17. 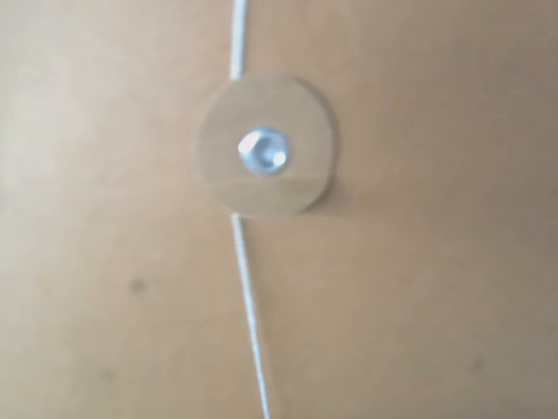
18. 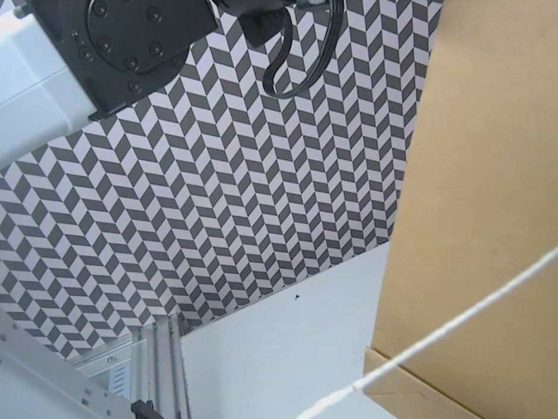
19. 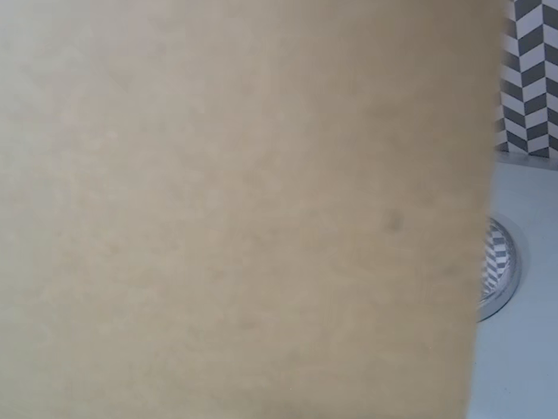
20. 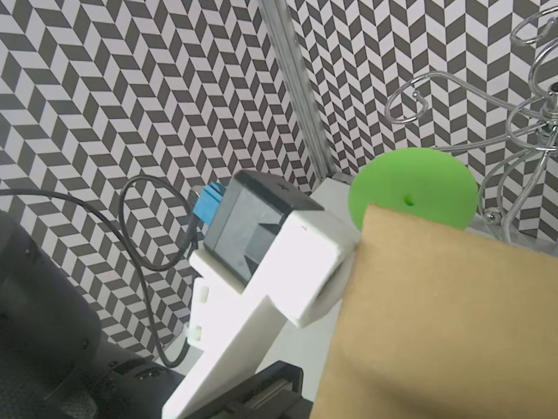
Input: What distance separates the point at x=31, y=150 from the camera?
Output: 477 mm
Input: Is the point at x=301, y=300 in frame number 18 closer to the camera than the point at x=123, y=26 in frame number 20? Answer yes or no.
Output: no
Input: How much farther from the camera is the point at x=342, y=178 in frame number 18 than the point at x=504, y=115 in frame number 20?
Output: 144 mm
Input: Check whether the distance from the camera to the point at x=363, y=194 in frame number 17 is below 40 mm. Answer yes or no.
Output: no
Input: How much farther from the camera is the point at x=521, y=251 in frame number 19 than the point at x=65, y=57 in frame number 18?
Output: 285 mm
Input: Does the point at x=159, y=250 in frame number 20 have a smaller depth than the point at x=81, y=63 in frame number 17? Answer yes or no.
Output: no
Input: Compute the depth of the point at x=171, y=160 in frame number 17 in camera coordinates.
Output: 80 mm
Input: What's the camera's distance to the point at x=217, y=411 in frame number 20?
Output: 138 mm
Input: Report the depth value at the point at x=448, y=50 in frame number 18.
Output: 157 mm
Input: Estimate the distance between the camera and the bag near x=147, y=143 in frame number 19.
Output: 53 mm
